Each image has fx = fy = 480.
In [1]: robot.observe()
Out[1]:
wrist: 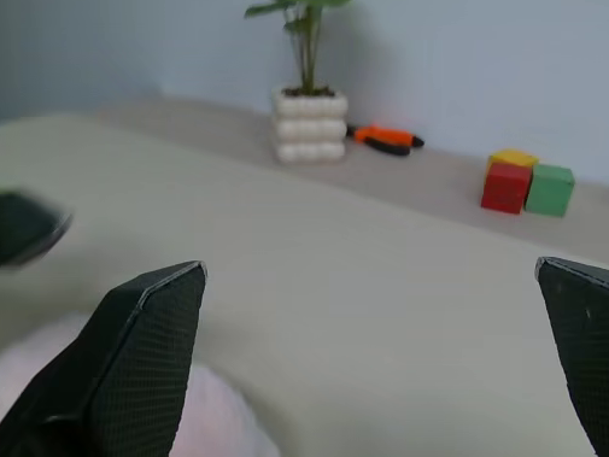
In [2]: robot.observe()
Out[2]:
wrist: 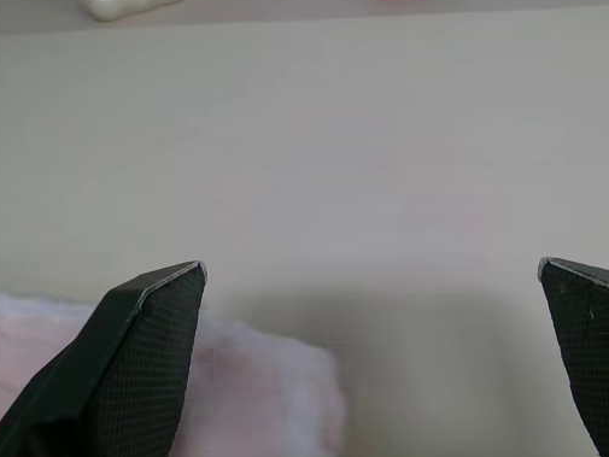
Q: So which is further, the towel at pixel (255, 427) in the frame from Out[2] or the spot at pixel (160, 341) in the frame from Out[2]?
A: The towel at pixel (255, 427) in the frame from Out[2]
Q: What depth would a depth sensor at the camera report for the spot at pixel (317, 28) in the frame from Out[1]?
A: 58.2 centimeters
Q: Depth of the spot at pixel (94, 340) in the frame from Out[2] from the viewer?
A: 6.6 centimeters
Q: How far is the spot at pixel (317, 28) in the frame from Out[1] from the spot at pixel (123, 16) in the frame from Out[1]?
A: 45.2 centimeters
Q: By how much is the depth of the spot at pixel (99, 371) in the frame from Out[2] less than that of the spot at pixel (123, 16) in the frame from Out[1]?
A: 79.8 centimeters
